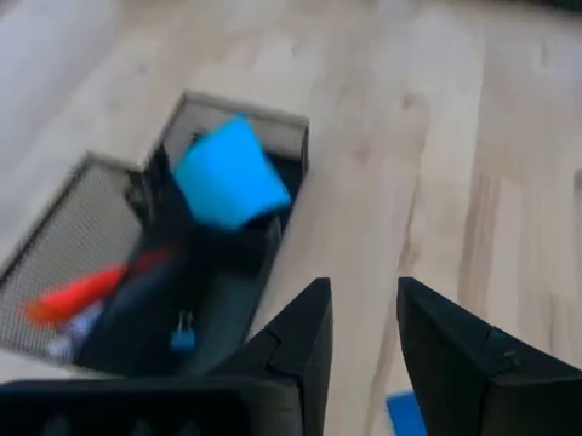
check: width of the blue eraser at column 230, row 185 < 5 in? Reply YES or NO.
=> YES.
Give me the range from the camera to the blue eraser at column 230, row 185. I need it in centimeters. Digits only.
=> 29.0
